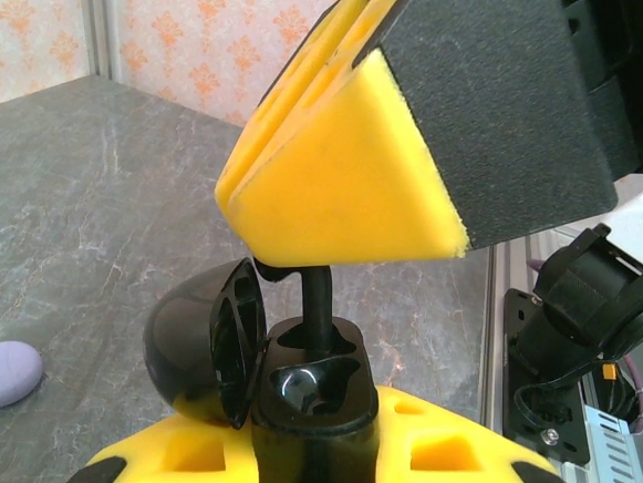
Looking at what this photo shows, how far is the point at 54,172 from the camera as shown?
509 millimetres

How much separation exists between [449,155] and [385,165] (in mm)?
10

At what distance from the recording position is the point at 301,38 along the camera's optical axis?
25.87 inches

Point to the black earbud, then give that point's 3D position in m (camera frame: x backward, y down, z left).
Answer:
[317, 298], at (-0.084, 0.011, 0.001)

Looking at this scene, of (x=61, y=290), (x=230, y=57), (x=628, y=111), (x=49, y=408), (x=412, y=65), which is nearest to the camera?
(x=412, y=65)

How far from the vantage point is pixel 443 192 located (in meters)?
0.068

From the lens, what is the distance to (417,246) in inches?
2.80

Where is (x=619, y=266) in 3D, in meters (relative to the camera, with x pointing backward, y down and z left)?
(-0.334, 0.019, -0.227)

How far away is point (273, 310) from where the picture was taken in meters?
0.417

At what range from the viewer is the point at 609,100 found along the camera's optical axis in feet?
0.271

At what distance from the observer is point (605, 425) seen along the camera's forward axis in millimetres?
401

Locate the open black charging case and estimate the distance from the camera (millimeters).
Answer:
(294, 388), 73 millimeters

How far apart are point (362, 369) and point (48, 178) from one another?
540mm

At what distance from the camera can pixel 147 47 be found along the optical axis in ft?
2.452

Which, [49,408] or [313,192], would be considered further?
[49,408]

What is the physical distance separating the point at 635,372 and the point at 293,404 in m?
0.512

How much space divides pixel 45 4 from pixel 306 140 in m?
0.795

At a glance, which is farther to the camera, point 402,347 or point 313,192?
point 402,347

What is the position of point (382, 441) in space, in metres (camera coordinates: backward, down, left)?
(-0.066, 0.030, -0.009)
